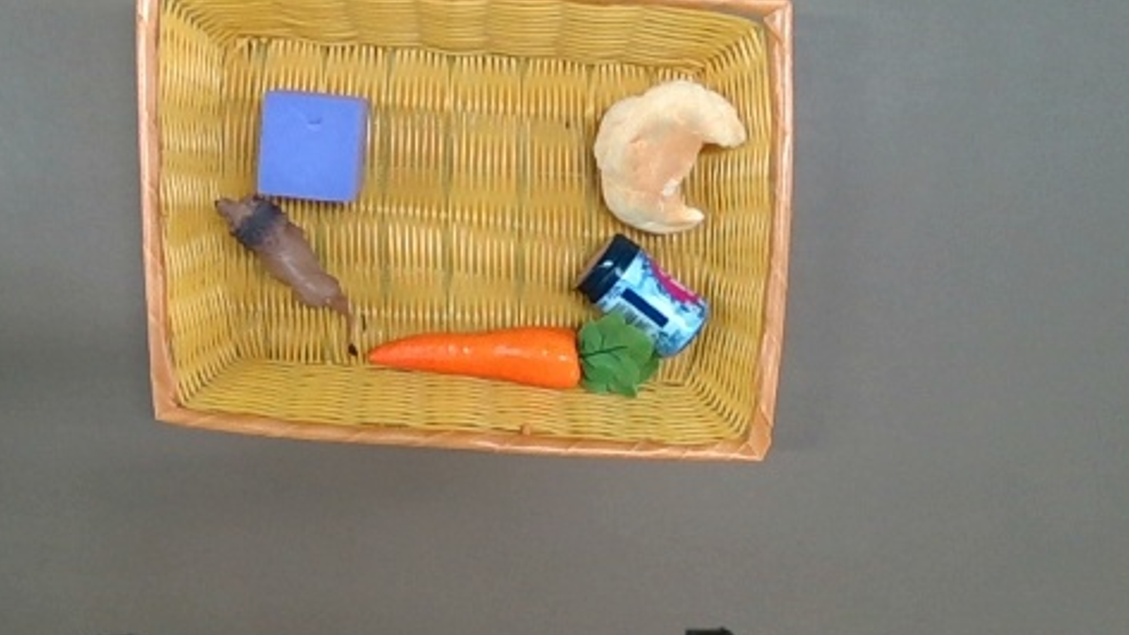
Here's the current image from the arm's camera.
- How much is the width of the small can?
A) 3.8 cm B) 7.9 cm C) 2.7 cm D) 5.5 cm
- A) 3.8 cm
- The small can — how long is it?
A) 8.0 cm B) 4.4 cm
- A) 8.0 cm
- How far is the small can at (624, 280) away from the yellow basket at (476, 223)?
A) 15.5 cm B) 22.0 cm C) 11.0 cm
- C) 11.0 cm
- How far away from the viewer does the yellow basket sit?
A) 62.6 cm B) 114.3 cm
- A) 62.6 cm
